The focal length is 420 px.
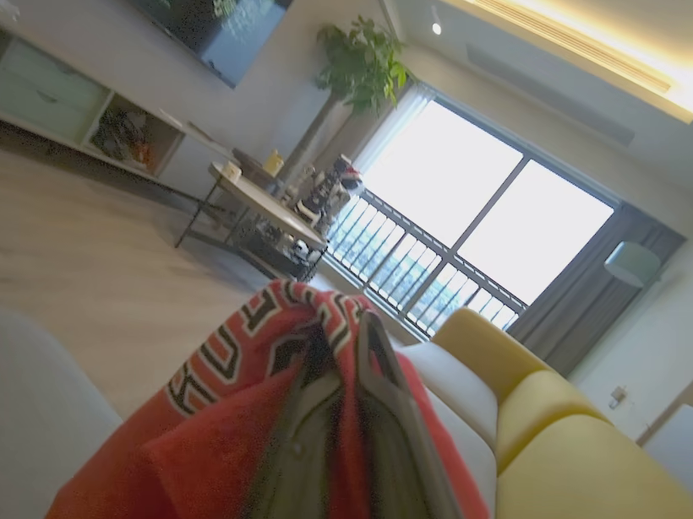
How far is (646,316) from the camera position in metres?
2.606

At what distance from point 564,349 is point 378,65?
2443 mm

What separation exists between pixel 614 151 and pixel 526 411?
238.0 cm

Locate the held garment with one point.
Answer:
(226,364)

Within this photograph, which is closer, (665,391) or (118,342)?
(118,342)

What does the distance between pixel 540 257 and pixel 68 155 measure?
3.370 m

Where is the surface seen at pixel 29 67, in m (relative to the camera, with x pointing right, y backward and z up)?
(-1.264, -1.595, 0.768)

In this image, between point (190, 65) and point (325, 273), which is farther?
point (325, 273)

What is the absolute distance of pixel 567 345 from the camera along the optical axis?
3.098 meters

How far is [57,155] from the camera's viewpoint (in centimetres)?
218.3

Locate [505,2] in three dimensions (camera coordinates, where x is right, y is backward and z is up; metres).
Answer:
(0.935, -2.400, 1.509)

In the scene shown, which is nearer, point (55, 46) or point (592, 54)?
point (55, 46)

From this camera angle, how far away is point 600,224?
10.685 feet

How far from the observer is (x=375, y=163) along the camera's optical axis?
3.824 m

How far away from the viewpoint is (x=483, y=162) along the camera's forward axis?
3.612m

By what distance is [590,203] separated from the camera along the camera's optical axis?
3320 millimetres

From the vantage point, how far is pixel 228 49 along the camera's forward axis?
2.410 metres

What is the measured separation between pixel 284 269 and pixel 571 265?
2.187m
